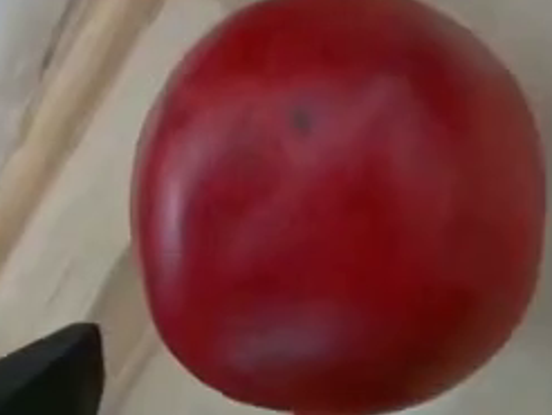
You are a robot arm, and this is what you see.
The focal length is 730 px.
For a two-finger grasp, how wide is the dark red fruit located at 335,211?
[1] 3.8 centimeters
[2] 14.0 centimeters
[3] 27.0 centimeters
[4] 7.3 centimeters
[4]
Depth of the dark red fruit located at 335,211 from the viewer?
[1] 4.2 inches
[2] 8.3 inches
[1]
